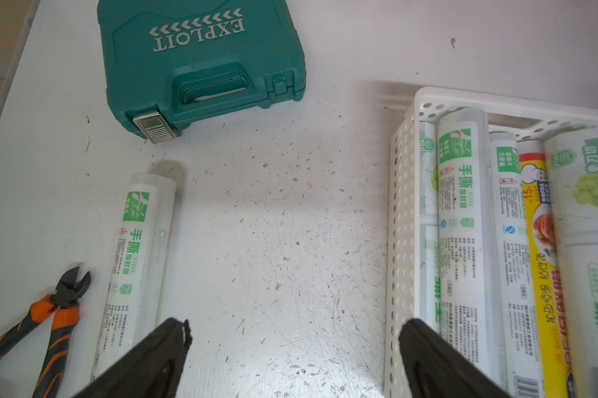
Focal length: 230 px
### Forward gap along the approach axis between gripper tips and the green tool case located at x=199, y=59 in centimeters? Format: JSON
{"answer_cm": 26.0}

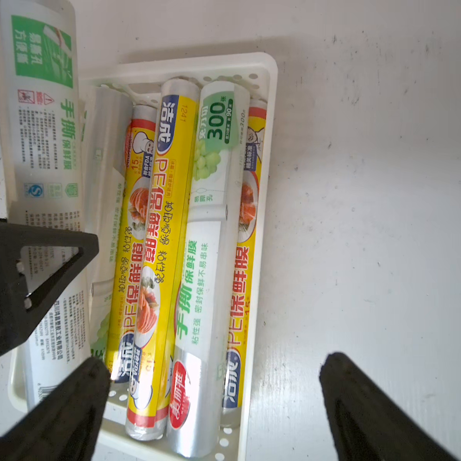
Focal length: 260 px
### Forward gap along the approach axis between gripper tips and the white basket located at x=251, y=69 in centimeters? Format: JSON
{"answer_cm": 20.1}

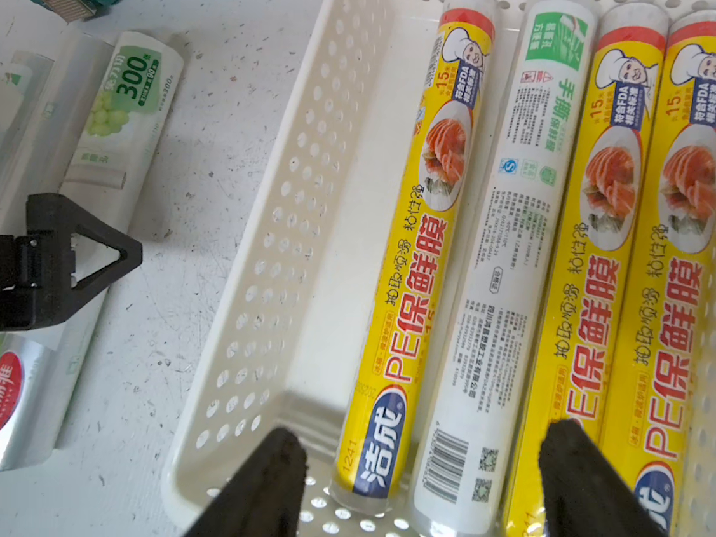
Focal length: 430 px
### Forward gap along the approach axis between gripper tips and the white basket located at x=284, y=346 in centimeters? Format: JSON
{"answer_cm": 15.4}

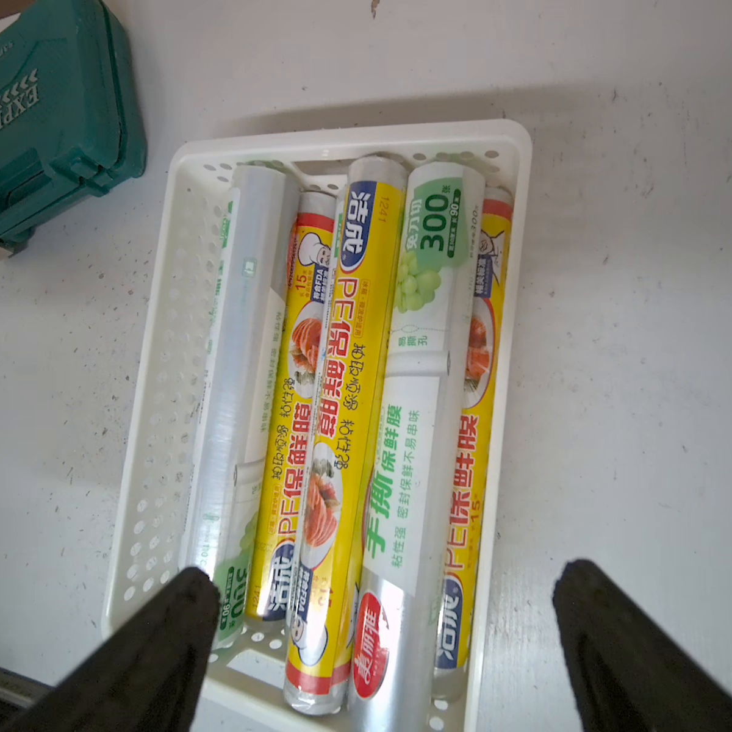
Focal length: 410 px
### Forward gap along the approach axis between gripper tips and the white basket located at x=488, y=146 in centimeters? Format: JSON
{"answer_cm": 20.4}

